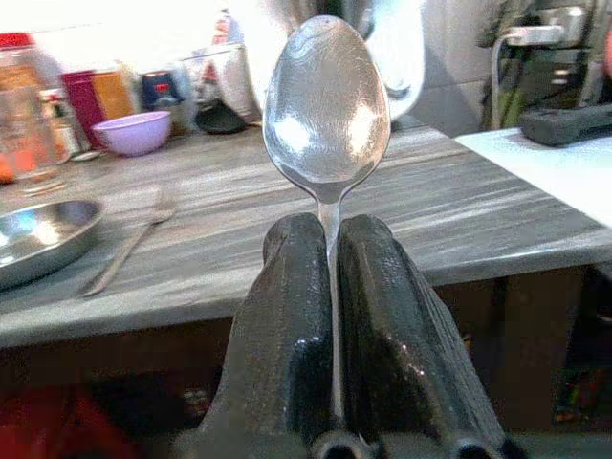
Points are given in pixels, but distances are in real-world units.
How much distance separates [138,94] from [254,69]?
337 millimetres

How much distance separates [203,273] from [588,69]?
609 millimetres

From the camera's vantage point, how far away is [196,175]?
55.5cm

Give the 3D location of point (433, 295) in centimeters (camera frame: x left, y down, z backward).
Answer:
(-2.3, 1.3, -6.9)

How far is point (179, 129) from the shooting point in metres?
0.860

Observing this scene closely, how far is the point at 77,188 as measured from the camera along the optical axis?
22.82 inches

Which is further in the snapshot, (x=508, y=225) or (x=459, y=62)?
(x=459, y=62)

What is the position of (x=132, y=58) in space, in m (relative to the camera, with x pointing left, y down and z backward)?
(0.386, -0.369, -0.856)

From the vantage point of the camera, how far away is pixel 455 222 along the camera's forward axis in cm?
31.8

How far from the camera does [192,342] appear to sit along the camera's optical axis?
0.953ft

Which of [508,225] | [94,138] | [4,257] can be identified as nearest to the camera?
[508,225]

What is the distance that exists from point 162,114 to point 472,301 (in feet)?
2.305

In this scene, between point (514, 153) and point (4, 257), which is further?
point (514, 153)

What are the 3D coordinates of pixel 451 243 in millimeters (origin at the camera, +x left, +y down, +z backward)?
(-110, 14, -290)

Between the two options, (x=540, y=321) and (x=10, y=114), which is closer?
(x=540, y=321)

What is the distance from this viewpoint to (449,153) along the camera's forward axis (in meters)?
0.486

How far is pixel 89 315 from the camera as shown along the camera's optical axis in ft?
0.904

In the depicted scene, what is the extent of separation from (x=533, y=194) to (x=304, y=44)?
11.80 inches

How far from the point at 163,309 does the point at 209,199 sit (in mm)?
203

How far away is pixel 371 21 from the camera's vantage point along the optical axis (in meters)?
0.645

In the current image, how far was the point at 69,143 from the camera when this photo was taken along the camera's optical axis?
0.794m

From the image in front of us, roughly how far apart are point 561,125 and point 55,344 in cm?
55.9

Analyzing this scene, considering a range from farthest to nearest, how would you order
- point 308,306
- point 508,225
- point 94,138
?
point 94,138 > point 508,225 > point 308,306
